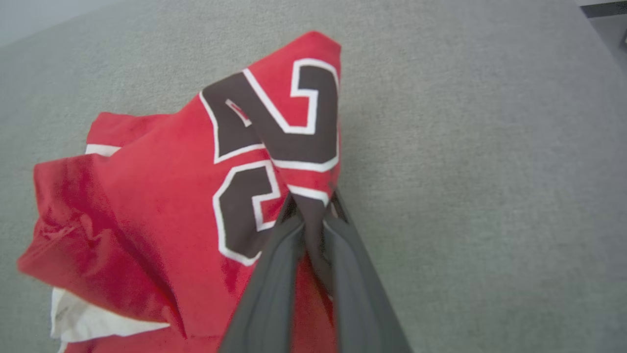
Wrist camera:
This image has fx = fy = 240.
distance from camera to the spot at (408, 230) (centimeters) = 14.3
distance from camera to the spot at (91, 150) (centimeters) = 17.3
distance from camera to the spot at (119, 244) (centimeters) = 13.7
distance from camera to the spot at (371, 211) (centimeters) = 15.0
distance from camera to the spot at (142, 105) (centimeters) = 21.4
distance from camera to the spot at (466, 318) (centimeters) = 12.7
the spot at (142, 105) to the spot at (371, 211) dist (centimeters) = 21.7
